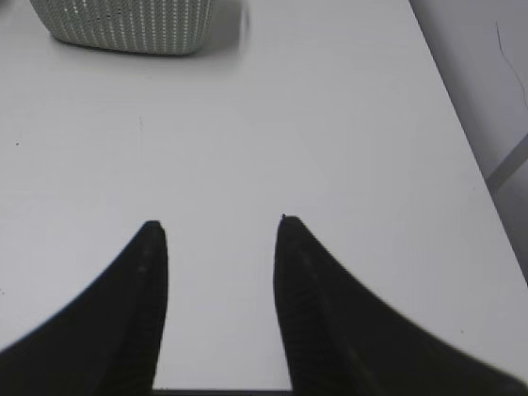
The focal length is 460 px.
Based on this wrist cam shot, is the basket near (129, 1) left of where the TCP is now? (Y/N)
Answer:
Y.
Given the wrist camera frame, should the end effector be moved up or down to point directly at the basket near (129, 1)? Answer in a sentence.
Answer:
To aim directly at the basket near (129, 1), the end effector must shift, in its own camera frame, up.
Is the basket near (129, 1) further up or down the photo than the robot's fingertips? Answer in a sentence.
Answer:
The basket near (129, 1) is further up in the photo.
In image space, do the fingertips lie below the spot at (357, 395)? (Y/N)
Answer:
N.
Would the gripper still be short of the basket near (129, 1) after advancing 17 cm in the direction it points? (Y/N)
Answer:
Y.
